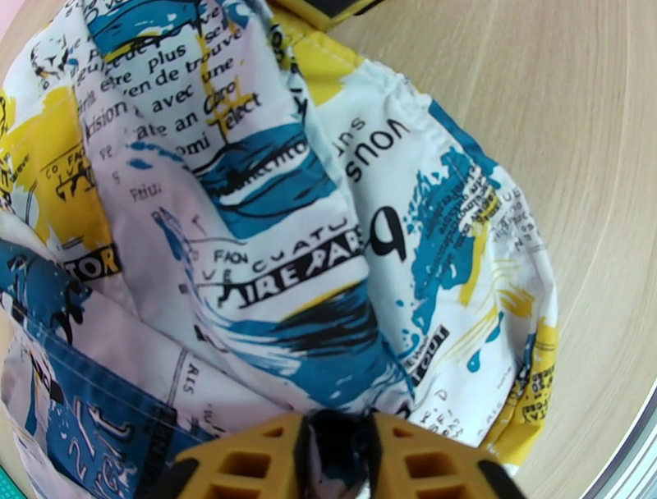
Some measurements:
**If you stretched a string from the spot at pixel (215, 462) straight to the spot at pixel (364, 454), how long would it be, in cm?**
They're about 3.9 cm apart.

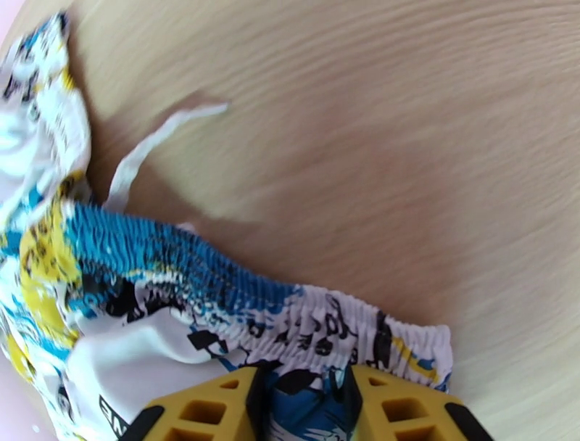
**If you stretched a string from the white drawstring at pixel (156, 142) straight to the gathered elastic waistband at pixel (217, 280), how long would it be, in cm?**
They're about 5.2 cm apart.

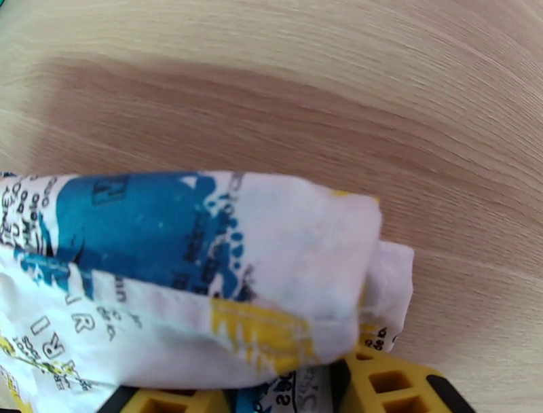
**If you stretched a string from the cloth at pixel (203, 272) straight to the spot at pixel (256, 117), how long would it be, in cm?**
They're about 5.8 cm apart.

